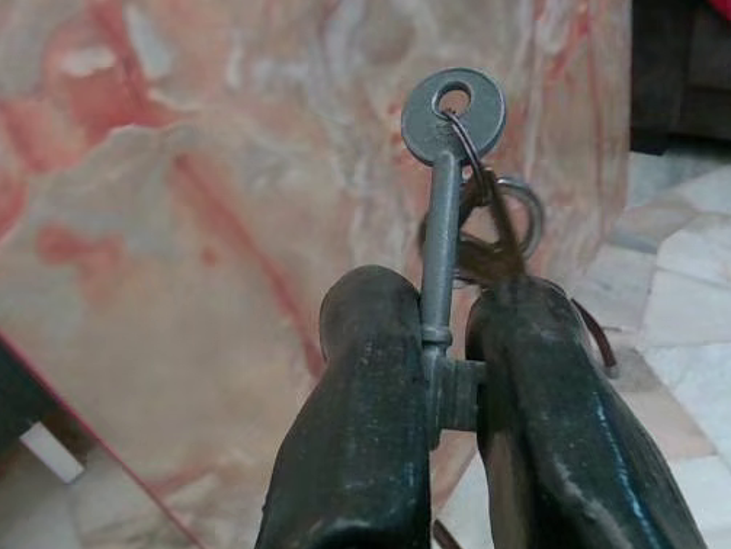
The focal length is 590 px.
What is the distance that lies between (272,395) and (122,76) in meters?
0.234

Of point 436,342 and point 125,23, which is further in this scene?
point 125,23

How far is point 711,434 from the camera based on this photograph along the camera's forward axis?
927mm

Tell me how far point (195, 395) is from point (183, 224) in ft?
0.363

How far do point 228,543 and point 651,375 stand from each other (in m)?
0.868

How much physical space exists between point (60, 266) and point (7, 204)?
0.037 m

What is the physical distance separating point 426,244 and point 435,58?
42.5 cm

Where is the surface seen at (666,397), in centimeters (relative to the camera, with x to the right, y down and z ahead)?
(53.1, 21.7, 99.8)

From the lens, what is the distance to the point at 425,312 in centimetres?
9.3

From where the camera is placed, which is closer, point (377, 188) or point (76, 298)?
point (76, 298)

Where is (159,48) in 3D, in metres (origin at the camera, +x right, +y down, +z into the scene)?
(-0.104, -0.114, 0.302)

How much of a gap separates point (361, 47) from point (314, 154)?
8.5cm

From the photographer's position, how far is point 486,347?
8.3 centimetres

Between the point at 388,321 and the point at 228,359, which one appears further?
the point at 228,359

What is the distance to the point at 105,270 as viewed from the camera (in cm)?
30.8

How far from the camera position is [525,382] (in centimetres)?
6.7

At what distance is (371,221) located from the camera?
0.466 m

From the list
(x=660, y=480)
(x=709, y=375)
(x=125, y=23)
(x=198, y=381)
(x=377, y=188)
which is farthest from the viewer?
(x=709, y=375)

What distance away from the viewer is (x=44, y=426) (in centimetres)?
107.1

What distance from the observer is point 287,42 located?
0.362m

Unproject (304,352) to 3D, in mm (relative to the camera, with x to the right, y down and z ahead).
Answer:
(-45, 58, 443)

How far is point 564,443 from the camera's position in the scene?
5.9cm

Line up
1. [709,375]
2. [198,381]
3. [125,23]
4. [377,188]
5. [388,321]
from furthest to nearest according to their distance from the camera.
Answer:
[709,375]
[377,188]
[198,381]
[125,23]
[388,321]
